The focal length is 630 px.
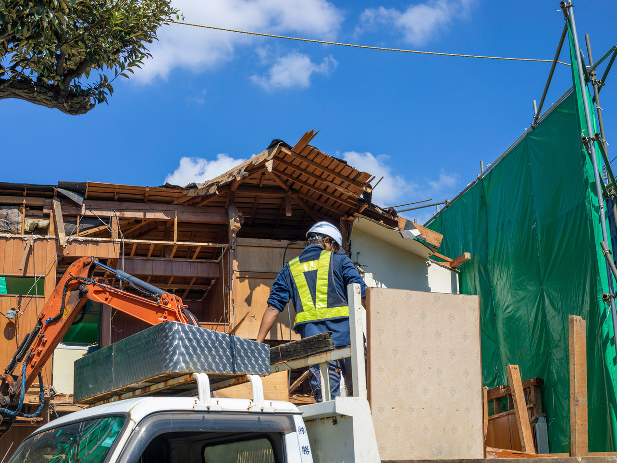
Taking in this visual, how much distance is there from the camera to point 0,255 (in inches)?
462

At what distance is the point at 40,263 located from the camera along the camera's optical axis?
1188cm

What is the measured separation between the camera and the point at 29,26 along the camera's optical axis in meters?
7.42

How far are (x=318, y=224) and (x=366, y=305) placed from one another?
2.54 m

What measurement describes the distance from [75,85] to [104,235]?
14.9ft

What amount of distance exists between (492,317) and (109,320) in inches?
317

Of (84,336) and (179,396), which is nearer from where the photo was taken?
(179,396)

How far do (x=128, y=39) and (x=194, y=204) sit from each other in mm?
4774

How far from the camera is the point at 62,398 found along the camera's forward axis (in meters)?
11.2

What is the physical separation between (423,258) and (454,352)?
32.7 ft

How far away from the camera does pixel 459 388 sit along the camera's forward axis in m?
4.20

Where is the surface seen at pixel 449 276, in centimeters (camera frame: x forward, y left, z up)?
(1474, -327, -104)

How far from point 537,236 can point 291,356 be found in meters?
8.47

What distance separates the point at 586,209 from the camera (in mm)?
9847

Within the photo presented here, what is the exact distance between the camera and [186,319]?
26.2 ft

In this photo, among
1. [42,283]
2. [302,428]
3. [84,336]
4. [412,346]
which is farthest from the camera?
[84,336]

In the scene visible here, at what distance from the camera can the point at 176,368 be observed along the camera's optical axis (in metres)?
3.36

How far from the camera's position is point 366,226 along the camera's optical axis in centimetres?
1335

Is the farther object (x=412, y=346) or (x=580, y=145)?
(x=580, y=145)

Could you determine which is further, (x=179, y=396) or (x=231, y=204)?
(x=231, y=204)

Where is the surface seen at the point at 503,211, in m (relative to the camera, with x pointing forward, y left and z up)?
(13.00, -3.99, 0.40)

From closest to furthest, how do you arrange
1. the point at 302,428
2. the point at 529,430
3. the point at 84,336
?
the point at 302,428, the point at 529,430, the point at 84,336

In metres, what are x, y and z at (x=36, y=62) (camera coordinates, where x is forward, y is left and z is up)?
(8.19, 3.53, 2.19)
